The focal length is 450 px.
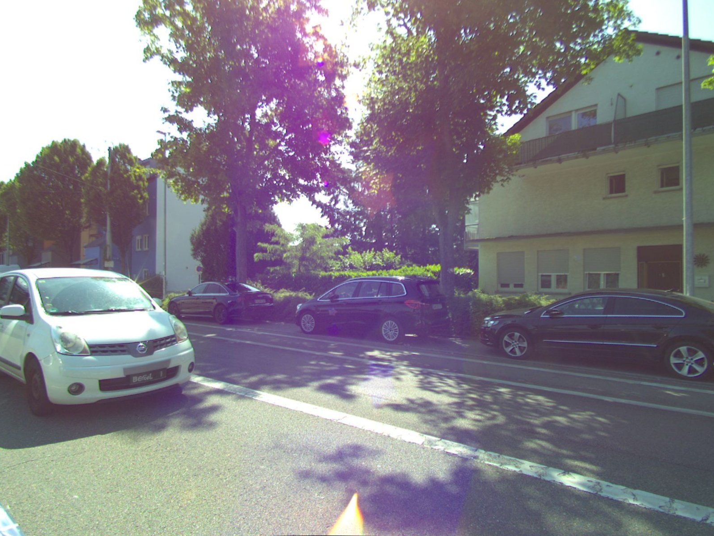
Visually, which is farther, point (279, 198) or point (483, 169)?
point (279, 198)

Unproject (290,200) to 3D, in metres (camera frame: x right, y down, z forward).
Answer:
(-3.17, -3.10, 21.01)

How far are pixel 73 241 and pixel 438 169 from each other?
126 feet

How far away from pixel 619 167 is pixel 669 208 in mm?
2201

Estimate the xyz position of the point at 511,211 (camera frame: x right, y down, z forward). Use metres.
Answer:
(6.75, -2.39, 20.06)

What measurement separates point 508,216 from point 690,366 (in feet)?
43.6

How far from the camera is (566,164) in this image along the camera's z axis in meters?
17.7

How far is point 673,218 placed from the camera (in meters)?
16.0

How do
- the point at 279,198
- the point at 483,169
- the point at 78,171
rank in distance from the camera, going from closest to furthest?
the point at 483,169
the point at 279,198
the point at 78,171

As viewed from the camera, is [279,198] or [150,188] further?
[150,188]

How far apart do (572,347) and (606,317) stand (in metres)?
0.77

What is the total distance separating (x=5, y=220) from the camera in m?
49.8

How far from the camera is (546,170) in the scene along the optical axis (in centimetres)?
1882

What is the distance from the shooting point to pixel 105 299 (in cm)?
689

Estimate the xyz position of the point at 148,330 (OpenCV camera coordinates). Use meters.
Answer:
(-2.61, 0.76, 5.40)

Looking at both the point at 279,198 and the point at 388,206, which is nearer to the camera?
the point at 279,198

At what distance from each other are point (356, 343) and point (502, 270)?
37.3 ft

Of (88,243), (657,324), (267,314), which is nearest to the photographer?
(657,324)

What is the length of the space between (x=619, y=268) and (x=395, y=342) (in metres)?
11.0

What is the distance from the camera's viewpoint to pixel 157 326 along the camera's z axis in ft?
19.0

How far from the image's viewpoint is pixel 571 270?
18296 millimetres

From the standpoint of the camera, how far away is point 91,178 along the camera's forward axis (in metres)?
31.5

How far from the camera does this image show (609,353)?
26.7 feet
